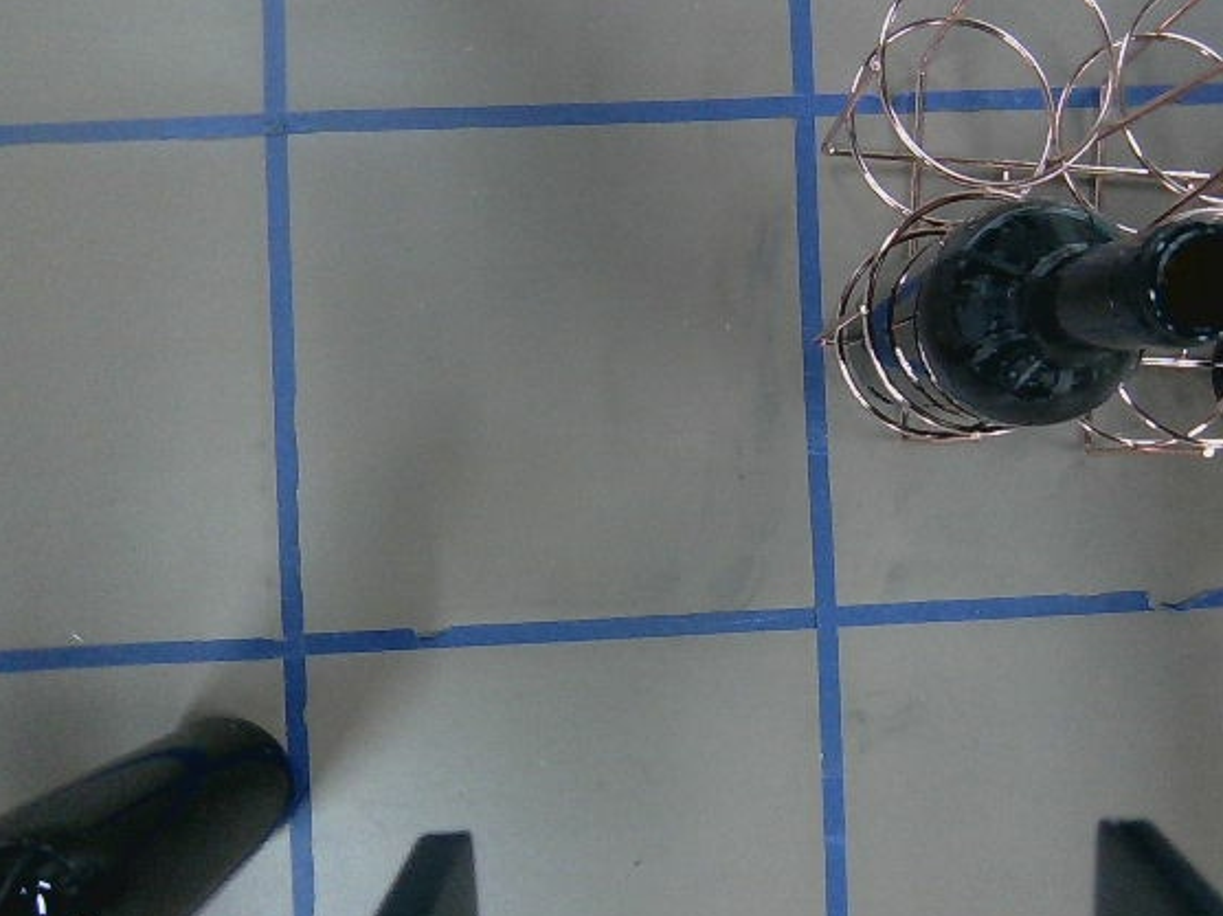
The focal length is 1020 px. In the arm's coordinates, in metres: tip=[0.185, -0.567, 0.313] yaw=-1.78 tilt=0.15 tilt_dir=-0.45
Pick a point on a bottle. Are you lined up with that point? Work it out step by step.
Bottle: at (1037, 308)
Spot straight below the gripper: (708, 636)
Offset right in the image ≈ 0.087 m
Offset up in the image ≈ 0.109 m
Image right, in the arm's axes = (cos(yaw), sin(yaw)) = (cos(-1.78), sin(-1.78)) = (-0.208, -0.978)
Image up, in the arm's axes = (-sin(yaw), cos(yaw)) = (0.978, -0.208)
Move = offset right × image right + offset up × image up = 0.087 × (-0.208, -0.978) + 0.109 × (0.978, -0.208) = (0.089, -0.108) m
New position = tip + move = (0.185, -0.567) + (0.089, -0.108) = (0.274, -0.675) m
Distance to move = √(0.089² + (-0.108)²) = 0.140 m
Lined up (within 0.02 m)? 0.140 ≥ 0.02, so no
